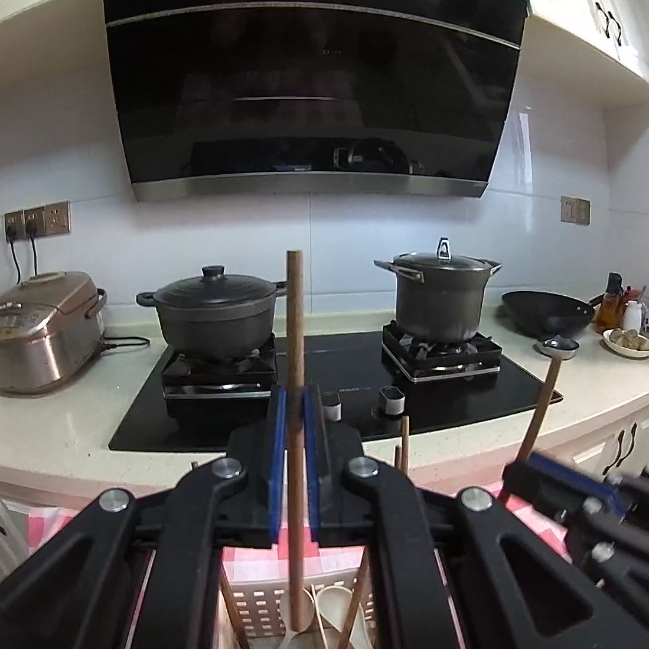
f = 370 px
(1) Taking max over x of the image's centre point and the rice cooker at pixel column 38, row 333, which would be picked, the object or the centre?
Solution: the centre
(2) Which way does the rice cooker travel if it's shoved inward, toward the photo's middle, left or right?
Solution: right
